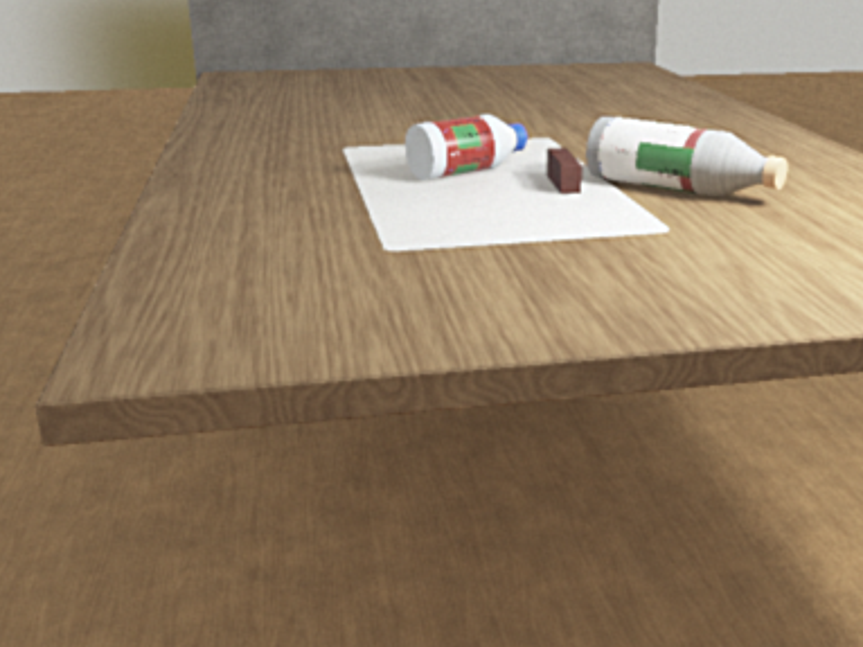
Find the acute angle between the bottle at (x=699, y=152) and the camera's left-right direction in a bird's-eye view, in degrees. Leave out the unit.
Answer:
39
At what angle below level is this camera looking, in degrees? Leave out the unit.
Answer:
22
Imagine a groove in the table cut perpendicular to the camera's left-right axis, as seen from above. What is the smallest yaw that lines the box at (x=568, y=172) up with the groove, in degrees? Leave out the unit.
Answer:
4
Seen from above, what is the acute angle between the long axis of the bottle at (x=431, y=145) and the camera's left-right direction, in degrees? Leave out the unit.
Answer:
32
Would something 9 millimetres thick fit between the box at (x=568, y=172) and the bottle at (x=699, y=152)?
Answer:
Yes
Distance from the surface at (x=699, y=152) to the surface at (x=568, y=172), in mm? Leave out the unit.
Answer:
131
